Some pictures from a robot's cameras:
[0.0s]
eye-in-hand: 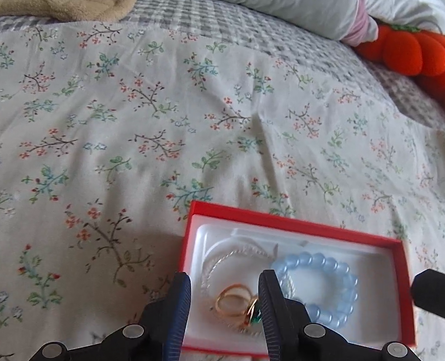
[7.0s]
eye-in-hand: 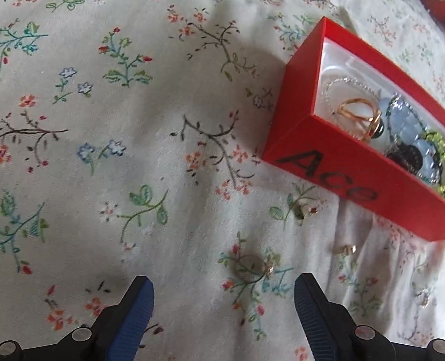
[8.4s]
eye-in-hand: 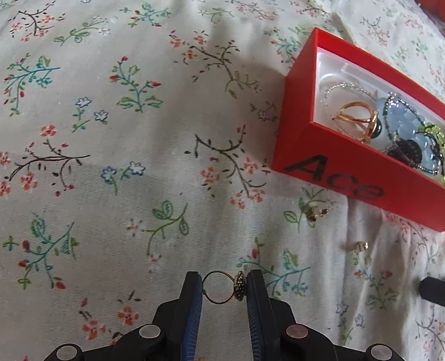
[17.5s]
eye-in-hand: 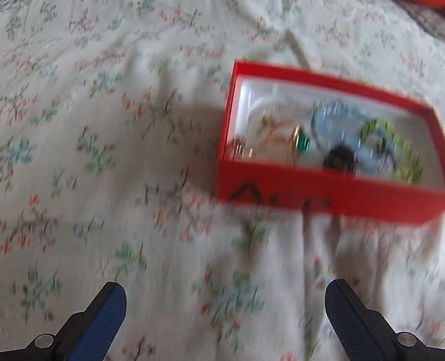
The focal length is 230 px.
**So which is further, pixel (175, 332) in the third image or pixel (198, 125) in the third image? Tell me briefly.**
Pixel (198, 125) in the third image is farther.

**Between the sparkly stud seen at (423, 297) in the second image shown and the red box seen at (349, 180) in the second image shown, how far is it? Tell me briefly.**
It's about 14.0 cm.

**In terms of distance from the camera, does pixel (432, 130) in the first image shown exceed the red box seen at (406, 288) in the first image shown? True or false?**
True

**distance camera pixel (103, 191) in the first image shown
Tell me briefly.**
Its depth is about 21.5 cm.

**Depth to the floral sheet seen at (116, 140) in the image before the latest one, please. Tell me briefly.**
Approximately 14.8 cm.

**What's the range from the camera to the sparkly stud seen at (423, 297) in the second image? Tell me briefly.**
17.0 cm, roughly.

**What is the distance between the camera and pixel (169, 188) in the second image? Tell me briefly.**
It's roughly 13.6 cm from the lens.

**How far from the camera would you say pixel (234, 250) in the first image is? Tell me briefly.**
Depth: 18.1 cm.

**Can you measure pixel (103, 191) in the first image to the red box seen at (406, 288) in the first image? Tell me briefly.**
Looks like 26.3 cm.

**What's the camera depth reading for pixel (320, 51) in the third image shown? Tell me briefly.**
17.1 cm or so.

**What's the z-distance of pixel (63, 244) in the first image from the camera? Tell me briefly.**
About 17.7 cm from the camera.

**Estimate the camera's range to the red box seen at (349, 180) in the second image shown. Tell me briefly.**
Approximately 15.2 cm.

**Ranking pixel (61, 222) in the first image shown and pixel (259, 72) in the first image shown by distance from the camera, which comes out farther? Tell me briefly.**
Pixel (259, 72) in the first image shown is the more distant one.

